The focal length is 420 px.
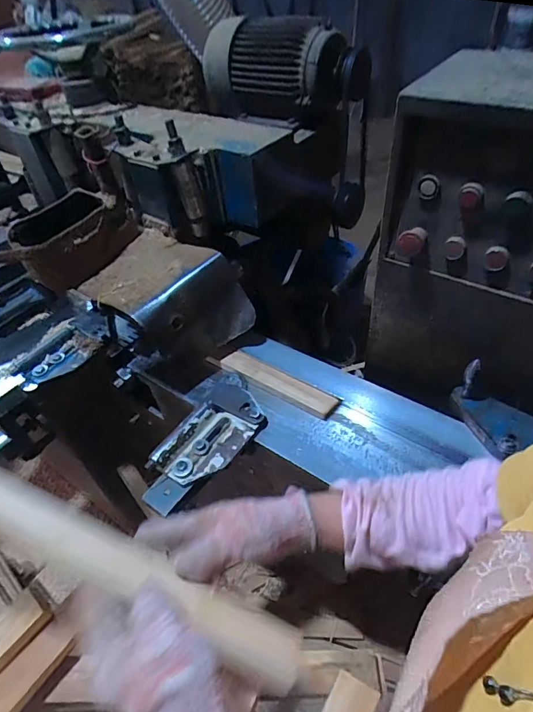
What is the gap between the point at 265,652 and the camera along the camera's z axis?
1.202 feet

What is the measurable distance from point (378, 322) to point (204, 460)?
0.384 m

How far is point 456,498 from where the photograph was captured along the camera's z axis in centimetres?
41.8

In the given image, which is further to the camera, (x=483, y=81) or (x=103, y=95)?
(x=103, y=95)

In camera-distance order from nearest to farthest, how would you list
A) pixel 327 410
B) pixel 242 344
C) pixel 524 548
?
pixel 524 548 → pixel 327 410 → pixel 242 344

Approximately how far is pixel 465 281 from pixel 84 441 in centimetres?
86.4

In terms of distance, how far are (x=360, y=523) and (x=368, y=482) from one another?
5.1cm

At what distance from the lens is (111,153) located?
0.773 metres

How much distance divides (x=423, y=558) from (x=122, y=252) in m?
0.713

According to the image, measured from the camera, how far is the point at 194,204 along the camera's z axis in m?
0.785

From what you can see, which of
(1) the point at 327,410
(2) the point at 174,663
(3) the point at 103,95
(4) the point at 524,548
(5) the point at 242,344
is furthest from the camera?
(3) the point at 103,95

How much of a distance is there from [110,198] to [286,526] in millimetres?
636

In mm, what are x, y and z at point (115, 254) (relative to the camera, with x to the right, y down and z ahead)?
(-284, -191, 800)

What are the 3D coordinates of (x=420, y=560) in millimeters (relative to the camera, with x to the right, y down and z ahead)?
(153, 204, 423)

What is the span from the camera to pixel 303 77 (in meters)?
0.813

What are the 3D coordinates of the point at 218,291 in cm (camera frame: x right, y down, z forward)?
(-8.5, -11.4, 74.9)

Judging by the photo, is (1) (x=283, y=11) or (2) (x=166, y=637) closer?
(2) (x=166, y=637)

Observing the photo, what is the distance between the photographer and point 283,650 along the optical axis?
377 mm

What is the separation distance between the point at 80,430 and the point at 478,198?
2.972 feet

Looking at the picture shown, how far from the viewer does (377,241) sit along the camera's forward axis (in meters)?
1.378

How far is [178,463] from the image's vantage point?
67.1 centimetres

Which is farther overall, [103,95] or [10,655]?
[103,95]

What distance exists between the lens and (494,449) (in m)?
0.621
